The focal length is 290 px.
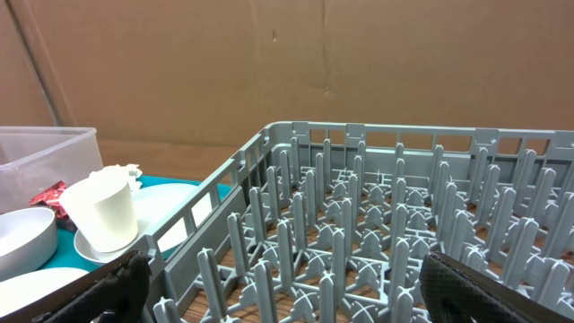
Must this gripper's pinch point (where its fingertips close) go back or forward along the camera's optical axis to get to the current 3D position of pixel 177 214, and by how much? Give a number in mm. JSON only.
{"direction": "forward", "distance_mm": 194}

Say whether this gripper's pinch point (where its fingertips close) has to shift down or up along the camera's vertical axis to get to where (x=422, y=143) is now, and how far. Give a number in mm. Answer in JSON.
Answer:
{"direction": "up", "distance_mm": 62}

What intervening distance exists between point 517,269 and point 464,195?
0.555ft

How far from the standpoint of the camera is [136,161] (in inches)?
26.65

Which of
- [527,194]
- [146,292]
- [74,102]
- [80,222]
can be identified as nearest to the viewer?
[146,292]

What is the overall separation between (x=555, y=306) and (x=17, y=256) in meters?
0.526

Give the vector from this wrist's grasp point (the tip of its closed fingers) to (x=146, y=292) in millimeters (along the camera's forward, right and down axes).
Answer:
(1, -45, 9)

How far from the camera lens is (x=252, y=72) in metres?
0.626

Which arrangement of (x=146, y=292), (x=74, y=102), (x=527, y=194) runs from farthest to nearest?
(x=74, y=102)
(x=527, y=194)
(x=146, y=292)

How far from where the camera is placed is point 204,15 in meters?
0.611

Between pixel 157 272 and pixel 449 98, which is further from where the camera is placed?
pixel 449 98

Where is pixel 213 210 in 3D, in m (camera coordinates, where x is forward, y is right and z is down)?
(0.350, -0.085, 0.061)

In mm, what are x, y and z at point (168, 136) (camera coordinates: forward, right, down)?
(782, -313, -62)

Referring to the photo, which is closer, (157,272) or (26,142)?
(157,272)

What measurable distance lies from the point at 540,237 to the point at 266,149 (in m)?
0.379

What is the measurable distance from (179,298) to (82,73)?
0.791 metres

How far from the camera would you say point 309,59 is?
57.6 cm

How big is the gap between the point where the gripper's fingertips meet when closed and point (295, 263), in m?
0.246

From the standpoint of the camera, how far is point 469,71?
49.8 centimetres

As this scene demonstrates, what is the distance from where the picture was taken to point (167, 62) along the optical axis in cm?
69.1

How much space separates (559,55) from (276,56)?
471mm

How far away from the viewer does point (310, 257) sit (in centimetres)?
32.7

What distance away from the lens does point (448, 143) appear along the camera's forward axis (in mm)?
554

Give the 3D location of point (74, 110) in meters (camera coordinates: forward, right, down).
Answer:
(0.888, -0.645, -0.151)

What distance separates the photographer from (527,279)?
0.915 ft

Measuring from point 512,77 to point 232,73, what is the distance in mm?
524

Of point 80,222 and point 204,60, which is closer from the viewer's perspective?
point 80,222
